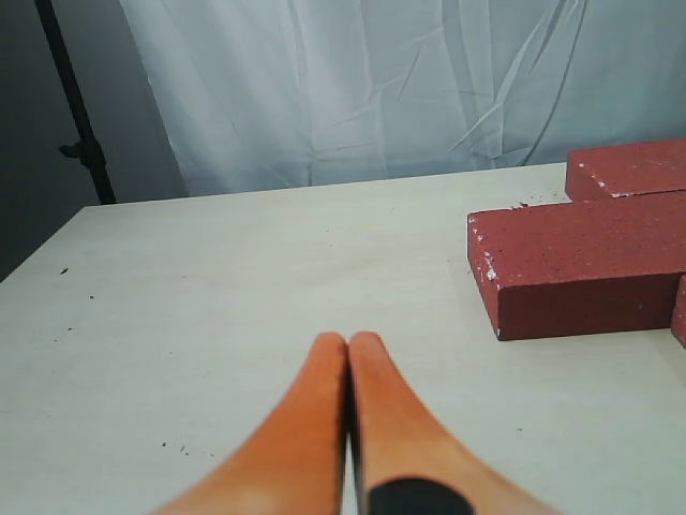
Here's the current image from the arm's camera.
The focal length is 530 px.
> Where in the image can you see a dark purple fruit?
not visible
